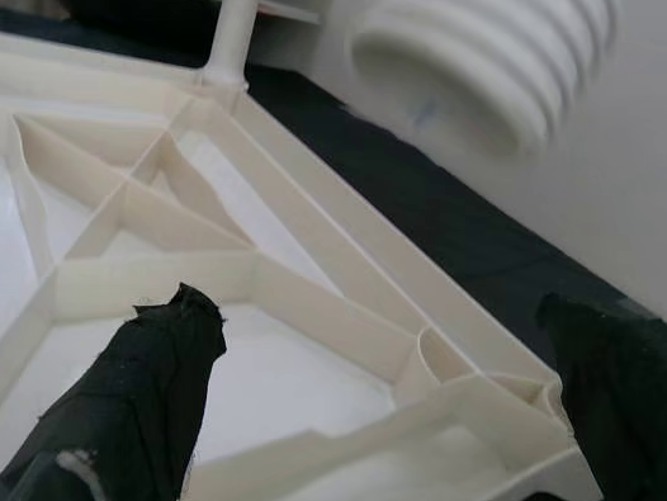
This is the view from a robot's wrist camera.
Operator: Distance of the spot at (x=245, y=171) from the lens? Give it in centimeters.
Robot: 41 centimeters
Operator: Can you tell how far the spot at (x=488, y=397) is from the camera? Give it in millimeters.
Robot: 236 millimeters
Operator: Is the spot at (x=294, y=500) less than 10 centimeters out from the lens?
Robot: no
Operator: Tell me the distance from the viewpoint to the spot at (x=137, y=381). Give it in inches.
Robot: 3 inches
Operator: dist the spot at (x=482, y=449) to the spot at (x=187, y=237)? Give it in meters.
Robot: 0.18 meters
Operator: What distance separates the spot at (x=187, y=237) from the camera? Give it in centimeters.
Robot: 27 centimeters
